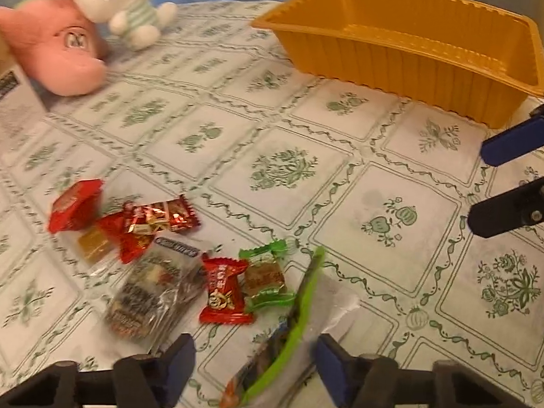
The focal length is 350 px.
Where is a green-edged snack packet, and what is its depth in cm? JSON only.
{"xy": [265, 288], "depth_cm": 18.9}
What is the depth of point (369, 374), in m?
0.088
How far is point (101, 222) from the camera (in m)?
0.238
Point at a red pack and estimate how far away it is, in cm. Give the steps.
Pixel: (226, 303)
Endpoints: (226, 323), (229, 258)
Apparent size = sqrt((229 - 226)^2 + (323 - 258)^2) = 65 px
Physical size ≈ 3.6 cm
Depth = focal length * physical size / apparent size = 350 * 3.6 / 65 = 19.4 cm
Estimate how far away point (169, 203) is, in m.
0.237
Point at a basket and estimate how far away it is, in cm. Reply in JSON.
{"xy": [451, 39], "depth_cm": 32.7}
